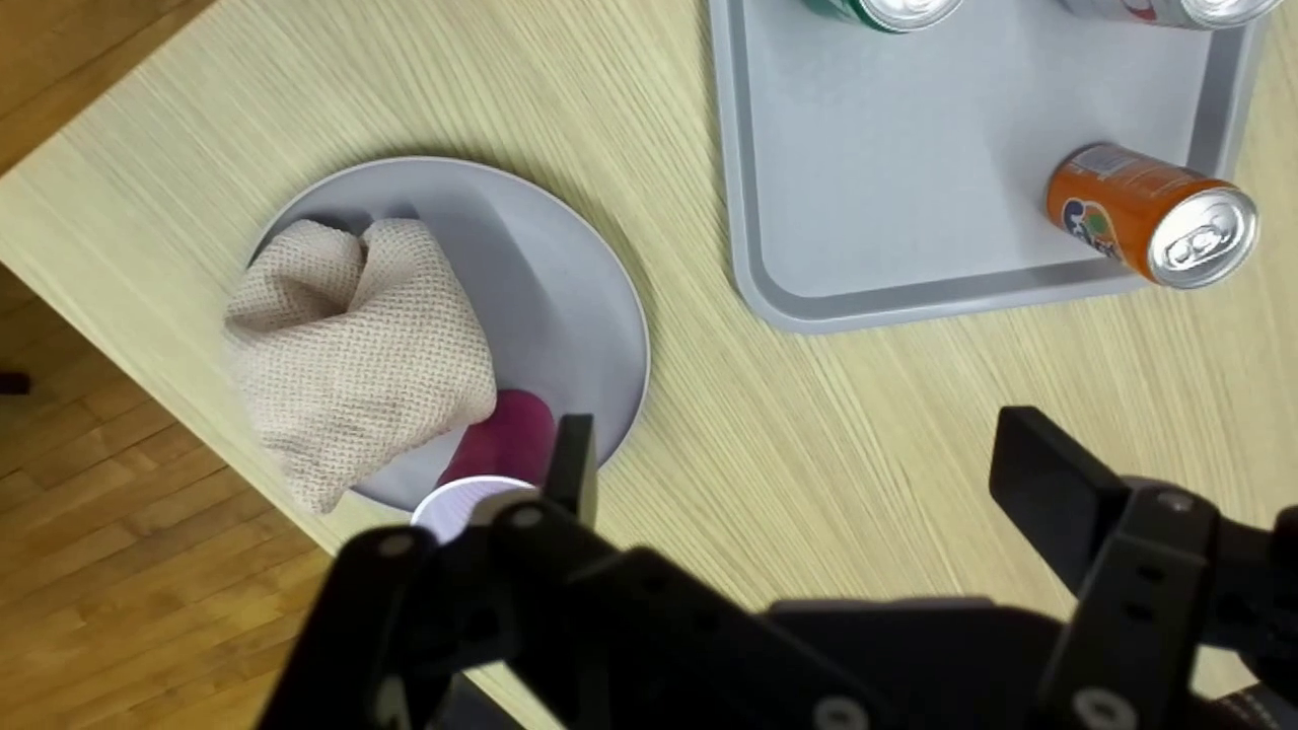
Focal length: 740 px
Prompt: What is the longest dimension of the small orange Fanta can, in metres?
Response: Around 0.111 m

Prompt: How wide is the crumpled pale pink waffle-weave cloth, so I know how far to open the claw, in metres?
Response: Around 0.135 m

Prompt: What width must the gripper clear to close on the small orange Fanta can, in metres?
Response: Around 0.060 m

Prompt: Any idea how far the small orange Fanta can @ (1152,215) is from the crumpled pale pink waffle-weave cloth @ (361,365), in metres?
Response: Around 0.418 m

